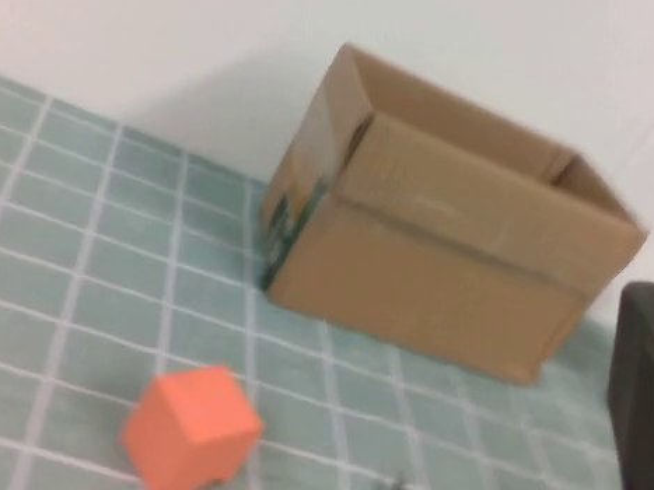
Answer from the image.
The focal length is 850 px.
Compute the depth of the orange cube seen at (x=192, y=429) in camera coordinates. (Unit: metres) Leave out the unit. 0.331
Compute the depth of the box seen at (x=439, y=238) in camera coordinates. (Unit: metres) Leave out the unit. 0.493
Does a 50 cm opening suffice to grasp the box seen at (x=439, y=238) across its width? yes
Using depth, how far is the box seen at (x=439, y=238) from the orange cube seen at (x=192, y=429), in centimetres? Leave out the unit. 20.5
